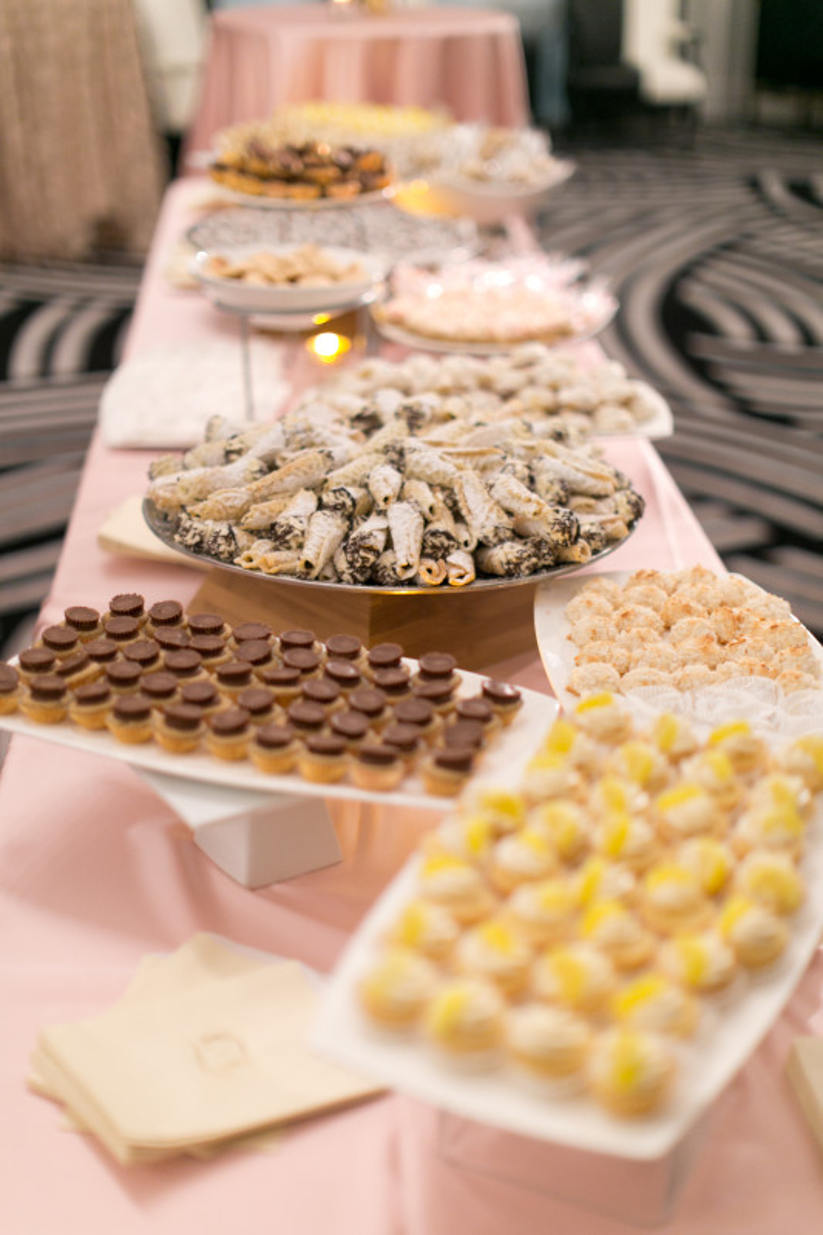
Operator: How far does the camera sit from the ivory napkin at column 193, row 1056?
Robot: 93.0 centimetres
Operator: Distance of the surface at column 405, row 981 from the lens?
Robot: 78.8 centimetres
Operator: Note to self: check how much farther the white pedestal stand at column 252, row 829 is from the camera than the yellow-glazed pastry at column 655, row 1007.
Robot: 26.6 centimetres
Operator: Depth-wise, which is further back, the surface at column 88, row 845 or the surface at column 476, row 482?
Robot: The surface at column 476, row 482
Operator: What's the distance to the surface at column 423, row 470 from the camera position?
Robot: 128.8 centimetres
